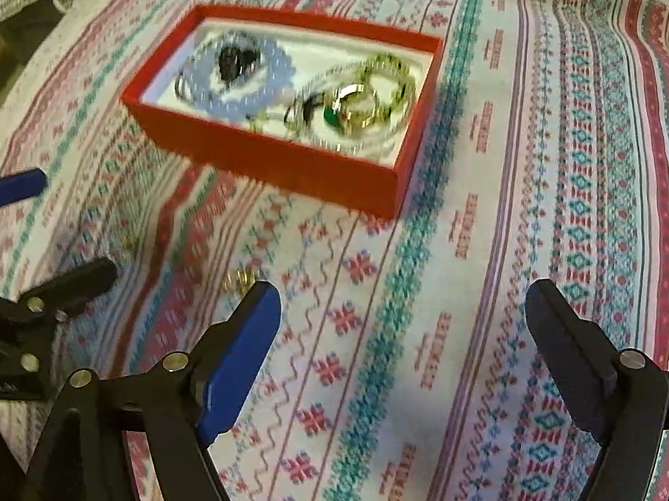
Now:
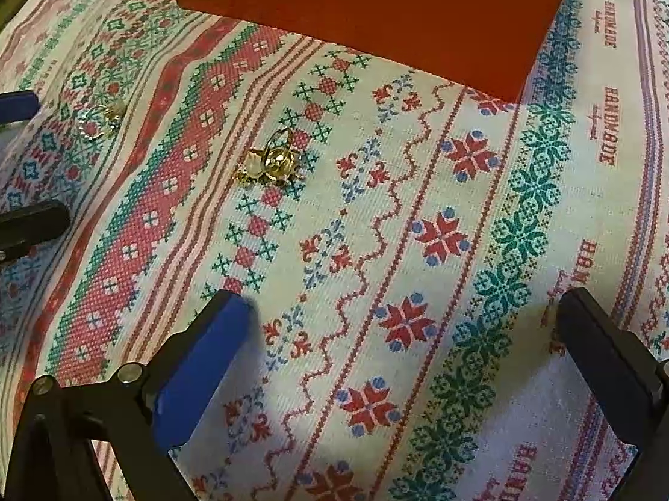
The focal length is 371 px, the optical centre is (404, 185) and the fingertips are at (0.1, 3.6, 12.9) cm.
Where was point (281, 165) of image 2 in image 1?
[248, 281]
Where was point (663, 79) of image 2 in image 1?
[523, 176]
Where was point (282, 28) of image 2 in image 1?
[235, 172]
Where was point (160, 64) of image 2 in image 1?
[156, 207]
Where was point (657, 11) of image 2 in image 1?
[534, 100]
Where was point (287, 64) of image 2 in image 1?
[242, 208]
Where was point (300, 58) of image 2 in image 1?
[249, 202]
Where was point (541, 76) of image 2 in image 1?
[418, 192]
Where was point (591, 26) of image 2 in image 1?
[467, 133]
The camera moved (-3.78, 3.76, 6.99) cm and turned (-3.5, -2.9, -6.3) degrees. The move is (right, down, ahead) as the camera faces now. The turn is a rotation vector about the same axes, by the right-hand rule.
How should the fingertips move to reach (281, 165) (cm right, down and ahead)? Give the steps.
Same point in image 1: (248, 281)
Lens distortion: too large to triangulate
Depth by eye ≈ 11.7 cm
Right of the camera = (x - centre x) × depth / focal length = (281 - 404) × 11.7 / 371 = -3.9 cm
Down from the camera = (y - centre y) × depth / focal length = (165 - 185) × 11.7 / 371 = -0.6 cm
From the fingertips = (right, down, depth) - fingertips = (-3.9, -0.6, 11.7) - (0.1, 3.6, 12.9) = (-4.0, -4.2, -1.2) cm
Is that point where the fingertips would close? no
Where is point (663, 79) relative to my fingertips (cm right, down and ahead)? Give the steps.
Same point in image 1: (523, 176)
Lens distortion: too large to triangulate
Depth by eye ≈ 13.8 cm
Right of the camera ≈ 12.2 cm
Down from the camera ≈ -5.0 cm
From the fingertips = (right, down, depth) - fingertips = (12.2, -5.0, 13.8) - (0.1, 3.6, 12.9) = (12.1, -8.6, 0.9) cm
Is that point where the fingertips would close? no
